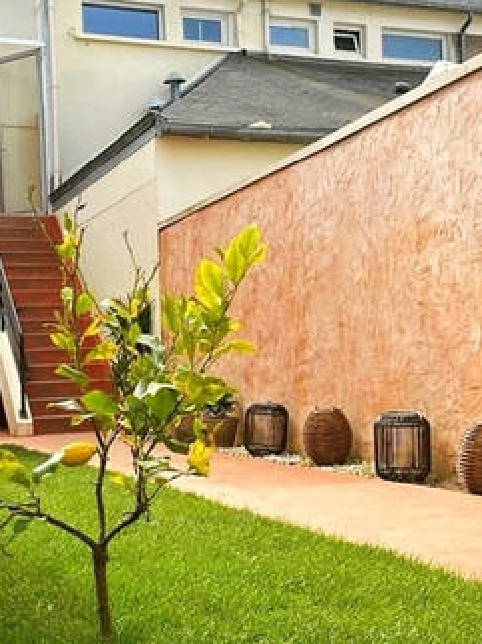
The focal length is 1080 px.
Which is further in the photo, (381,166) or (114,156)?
(114,156)

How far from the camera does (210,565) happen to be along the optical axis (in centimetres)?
404

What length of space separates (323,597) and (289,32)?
16.5 m

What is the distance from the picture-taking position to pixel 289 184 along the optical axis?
1025 cm

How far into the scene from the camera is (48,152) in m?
16.8

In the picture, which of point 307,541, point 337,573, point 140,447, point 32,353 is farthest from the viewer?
point 32,353

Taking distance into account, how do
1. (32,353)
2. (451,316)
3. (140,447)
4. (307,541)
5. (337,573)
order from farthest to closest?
(32,353) > (451,316) > (307,541) > (337,573) > (140,447)

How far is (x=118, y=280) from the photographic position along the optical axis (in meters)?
14.5

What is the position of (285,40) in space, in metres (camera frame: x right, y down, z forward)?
(0.79, -4.87, 18.94)

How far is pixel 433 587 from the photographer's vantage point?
359cm

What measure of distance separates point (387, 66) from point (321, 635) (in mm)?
15175

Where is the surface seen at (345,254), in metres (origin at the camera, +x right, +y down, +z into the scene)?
(0.90, -0.58, 9.26)

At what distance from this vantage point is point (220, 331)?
9.27ft

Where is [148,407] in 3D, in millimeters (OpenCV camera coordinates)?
(-232, 218, 2729)

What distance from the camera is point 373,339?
8795 mm

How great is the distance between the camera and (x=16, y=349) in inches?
493

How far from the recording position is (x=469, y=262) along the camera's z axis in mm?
7443

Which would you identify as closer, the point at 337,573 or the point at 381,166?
the point at 337,573

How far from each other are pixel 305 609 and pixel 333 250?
6.35 meters

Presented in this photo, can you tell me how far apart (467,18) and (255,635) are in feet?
59.9

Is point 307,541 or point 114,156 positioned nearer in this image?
point 307,541

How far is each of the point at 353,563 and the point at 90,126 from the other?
14.4m

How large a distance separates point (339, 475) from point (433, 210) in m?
2.12
